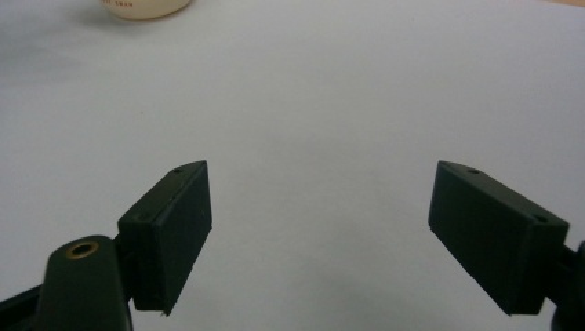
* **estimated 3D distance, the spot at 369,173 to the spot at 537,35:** 22.8 cm.
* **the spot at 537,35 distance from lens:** 26.7 cm.
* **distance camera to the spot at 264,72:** 24.6 cm.
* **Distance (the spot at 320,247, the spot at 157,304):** 9.8 cm.
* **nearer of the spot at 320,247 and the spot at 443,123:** The spot at 320,247.
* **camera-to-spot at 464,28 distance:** 27.7 cm.
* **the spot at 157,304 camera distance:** 6.9 cm.
